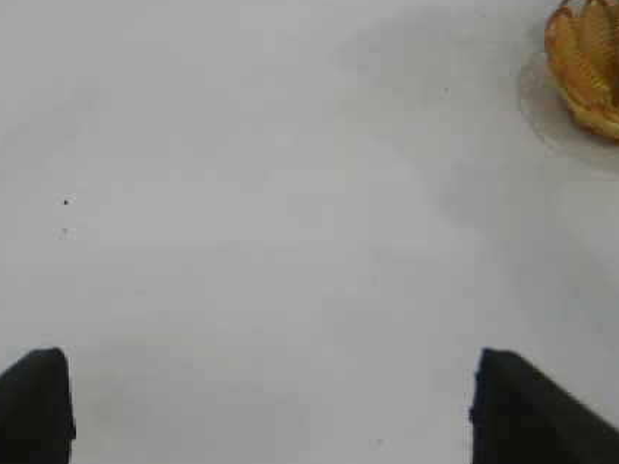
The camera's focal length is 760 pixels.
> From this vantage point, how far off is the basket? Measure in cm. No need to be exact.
roughly 47 cm
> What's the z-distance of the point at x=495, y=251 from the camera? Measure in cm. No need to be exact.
roughly 42 cm
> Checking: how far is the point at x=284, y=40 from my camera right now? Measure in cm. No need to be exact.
roughly 51 cm
